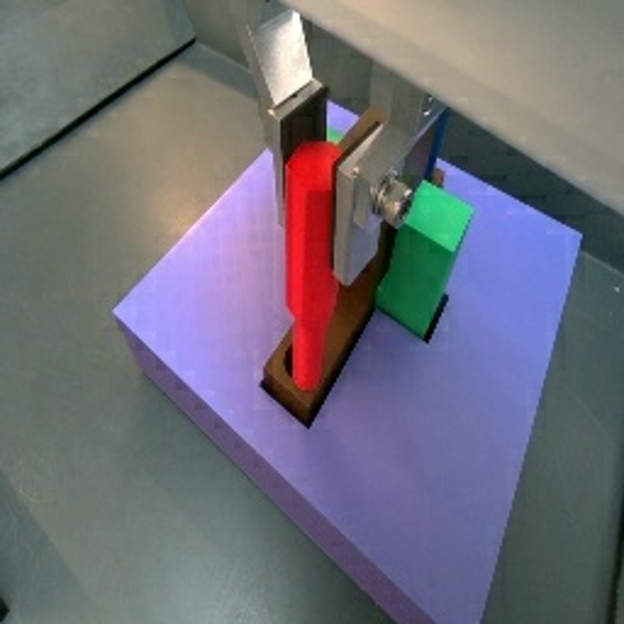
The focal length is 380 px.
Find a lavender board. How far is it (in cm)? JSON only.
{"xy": [408, 474], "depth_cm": 19.1}
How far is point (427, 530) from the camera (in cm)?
17.9
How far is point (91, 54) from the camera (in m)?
0.415
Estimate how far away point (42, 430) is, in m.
0.253
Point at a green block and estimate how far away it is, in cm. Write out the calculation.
Pixel: (427, 244)
Edge pixels: (395, 249), (452, 270)
Span in the image = √((452 - 395)² + (270 - 249)²) = 61 px
Physical span ≈ 3.0 cm
Distance from the camera = focal length · physical span / span in the image = 380 · 3.0 / 61 = 18.7 cm
